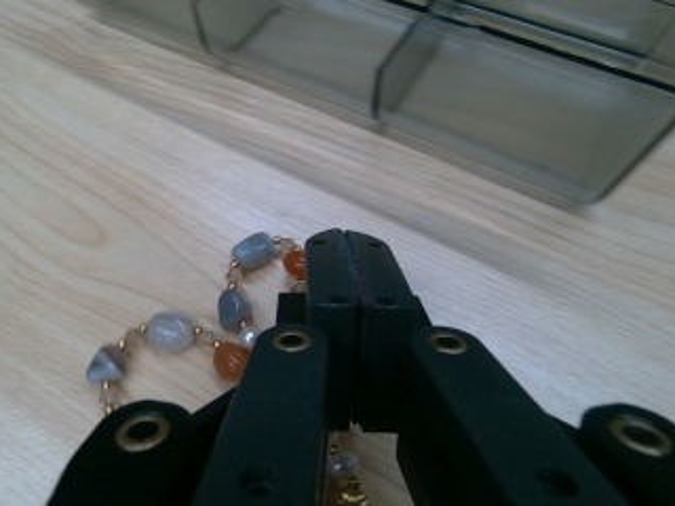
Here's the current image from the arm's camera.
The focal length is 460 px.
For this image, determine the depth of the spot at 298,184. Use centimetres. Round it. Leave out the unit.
13
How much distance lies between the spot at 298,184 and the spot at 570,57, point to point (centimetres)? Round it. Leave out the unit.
10
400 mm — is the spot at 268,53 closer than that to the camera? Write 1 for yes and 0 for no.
1
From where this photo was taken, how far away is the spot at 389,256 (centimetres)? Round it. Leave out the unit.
9
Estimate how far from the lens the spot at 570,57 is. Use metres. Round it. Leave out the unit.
0.15
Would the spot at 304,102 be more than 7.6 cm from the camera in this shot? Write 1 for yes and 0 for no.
1
